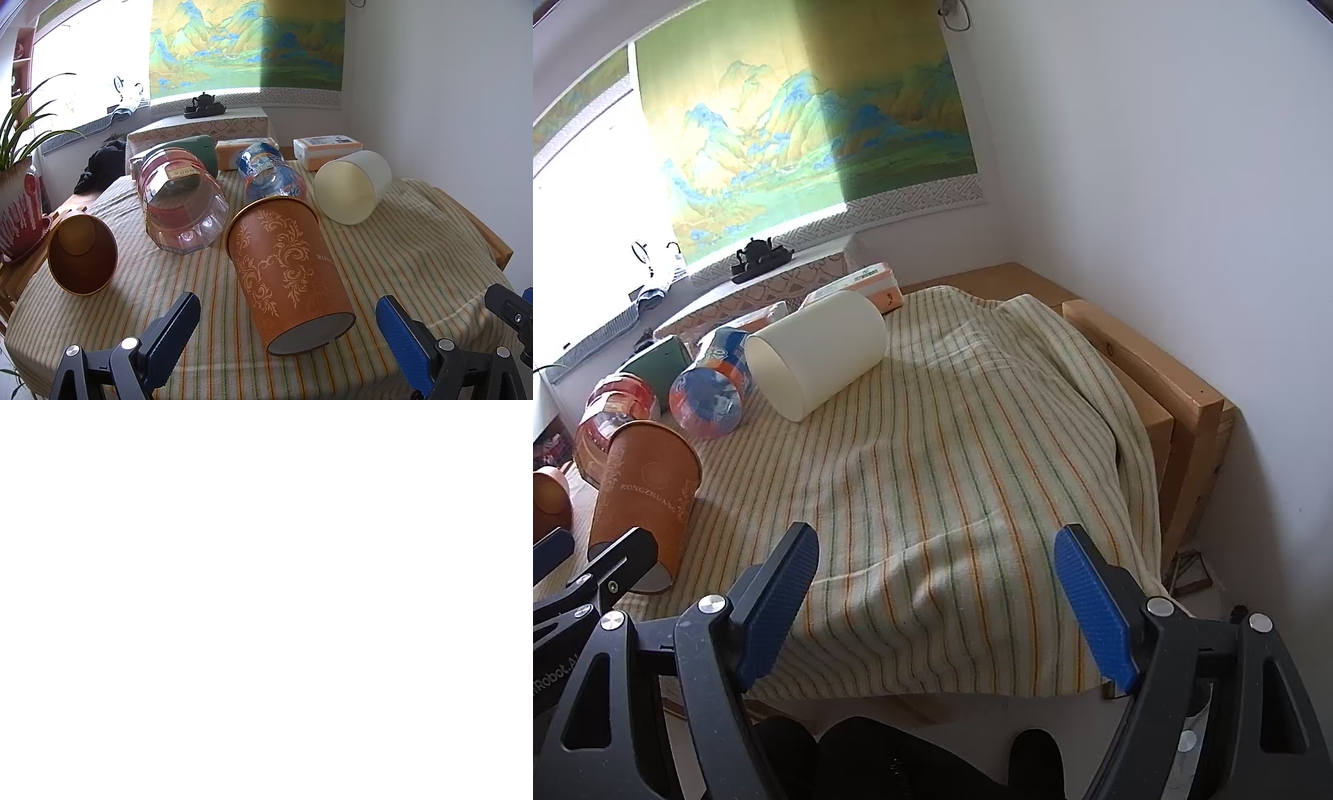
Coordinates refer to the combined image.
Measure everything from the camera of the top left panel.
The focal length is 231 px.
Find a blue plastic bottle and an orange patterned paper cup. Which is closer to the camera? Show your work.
Blue plastic bottle: at (272, 179), depth ~ 23.4 cm
Orange patterned paper cup: at (287, 273), depth ~ 11.5 cm
Comparison: 11.5 < 23.4
Closer: orange patterned paper cup
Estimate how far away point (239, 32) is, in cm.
116.9
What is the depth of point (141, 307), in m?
0.149
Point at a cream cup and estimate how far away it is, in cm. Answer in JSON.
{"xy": [351, 187], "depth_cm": 23.5}
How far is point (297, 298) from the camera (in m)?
0.106
